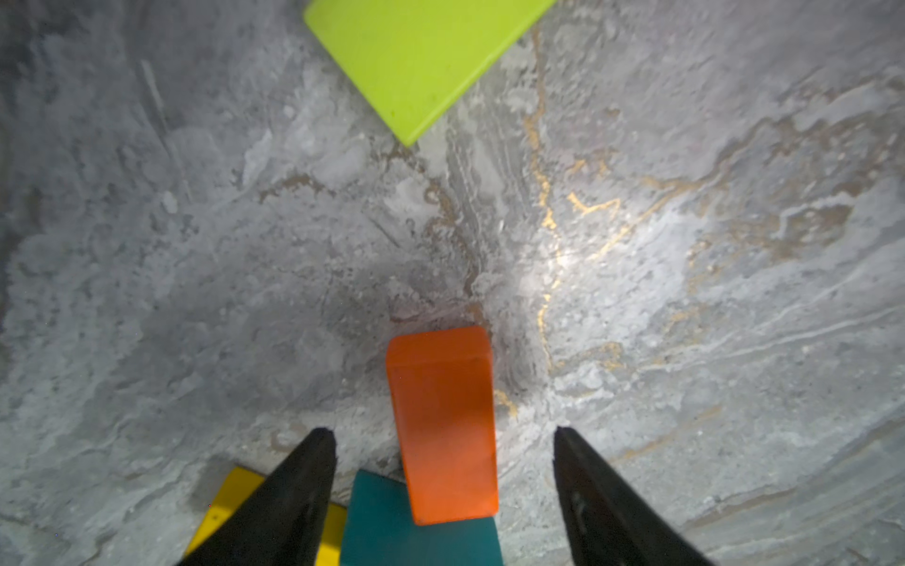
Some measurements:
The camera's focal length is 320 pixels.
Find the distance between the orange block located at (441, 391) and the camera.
Roughly 8.5 cm.
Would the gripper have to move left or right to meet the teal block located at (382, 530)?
Left.
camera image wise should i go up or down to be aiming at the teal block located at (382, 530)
Down.
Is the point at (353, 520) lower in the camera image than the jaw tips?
Yes.
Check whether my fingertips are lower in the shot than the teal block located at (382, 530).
No.
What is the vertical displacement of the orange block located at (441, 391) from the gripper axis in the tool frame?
2.2 cm up.
